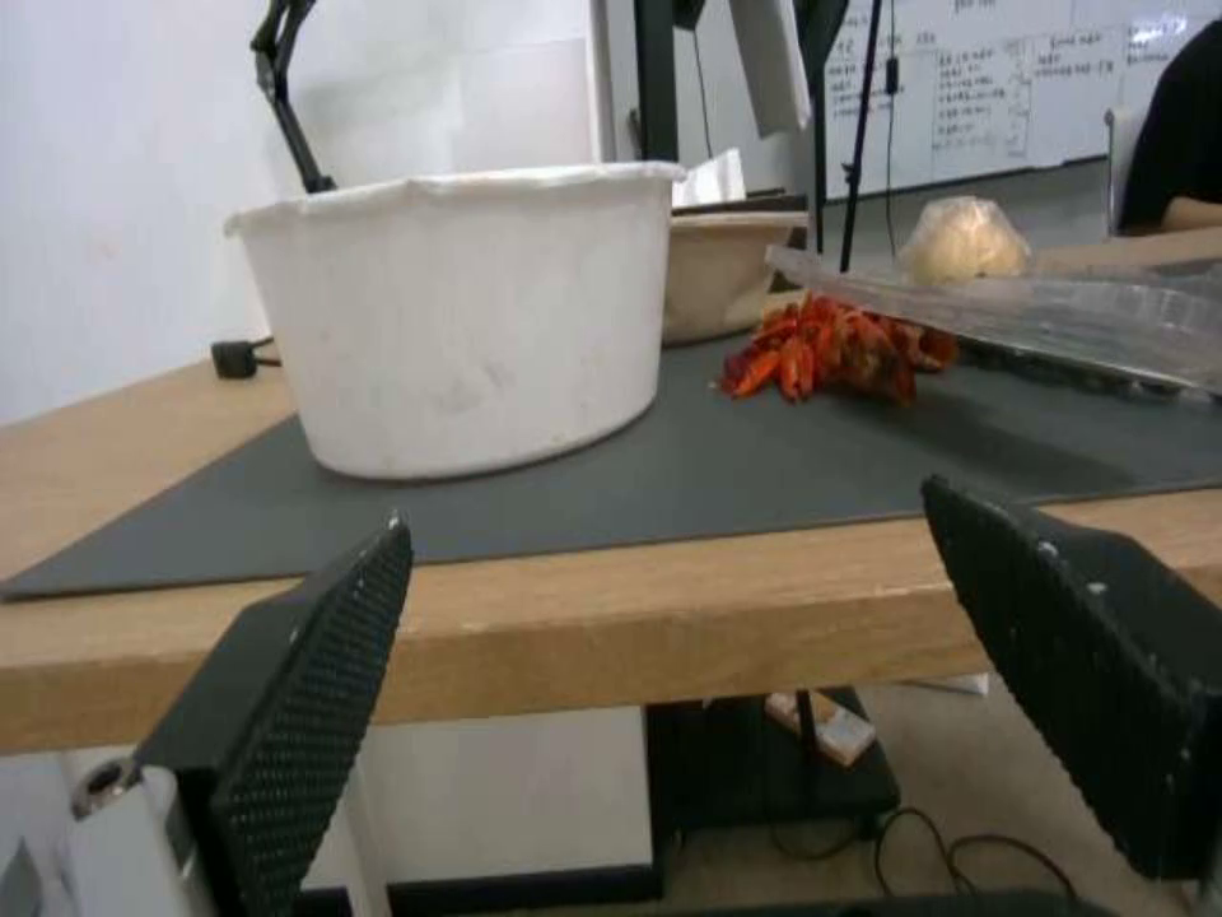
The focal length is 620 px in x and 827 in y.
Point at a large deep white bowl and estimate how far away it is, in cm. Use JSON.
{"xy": [465, 320], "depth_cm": 24.7}
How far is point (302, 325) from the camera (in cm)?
26.7
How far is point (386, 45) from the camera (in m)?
0.769
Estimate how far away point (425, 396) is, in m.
0.256
